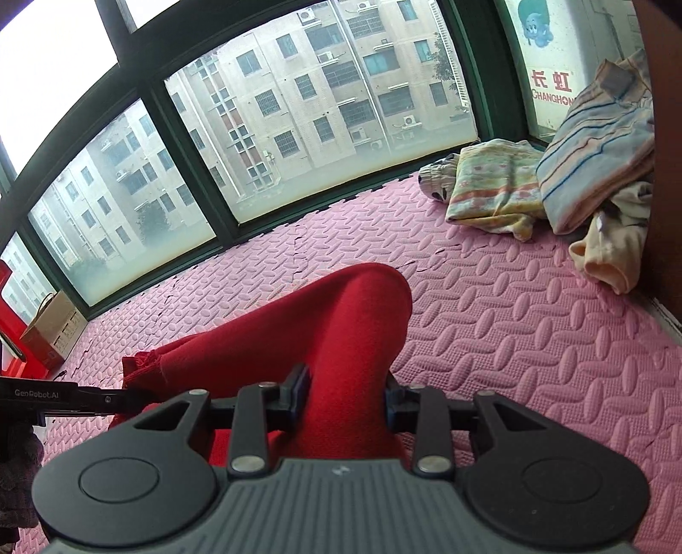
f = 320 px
Comparing the cream garment seen at (609, 255) with the yellow patterned cloth seen at (498, 187), the object at greater depth is the yellow patterned cloth.
The cream garment seen at (609, 255) and the yellow patterned cloth seen at (498, 187) sit about 8 inches from each other.
The depth at point (290, 103) is 21 inches.
Of point (425, 102) and point (277, 30), the lower depth value goes to point (277, 30).
The camera sees point (452, 274) at a depth of 12 inches.
